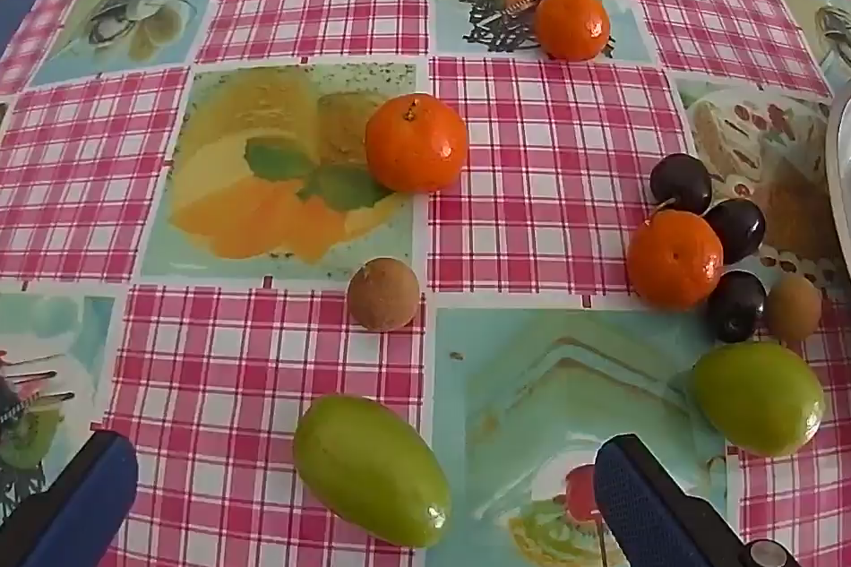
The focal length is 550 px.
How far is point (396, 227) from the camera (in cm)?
21.7
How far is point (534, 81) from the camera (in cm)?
24.0
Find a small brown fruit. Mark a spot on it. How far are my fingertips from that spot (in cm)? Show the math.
Where the fingertips would meet: at (360, 417), depth: about 13.1 cm
Small brown fruit: at (383, 295), depth: about 18.3 cm
Ahead = object depth - fingertip depth = 18.3 - 13.1 = 5.2 cm
Right of the fingertips: about 0.8 cm
Down from the fingertips: about -2.8 cm
Total distance = sqrt(ahead^2 + right^2 + down^2) = sqrt(5.2^2 + 0.8^2 + (-2.8)^2) = 6.0 cm
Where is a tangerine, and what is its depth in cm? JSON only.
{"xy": [676, 254], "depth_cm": 16.9}
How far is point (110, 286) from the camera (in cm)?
21.9
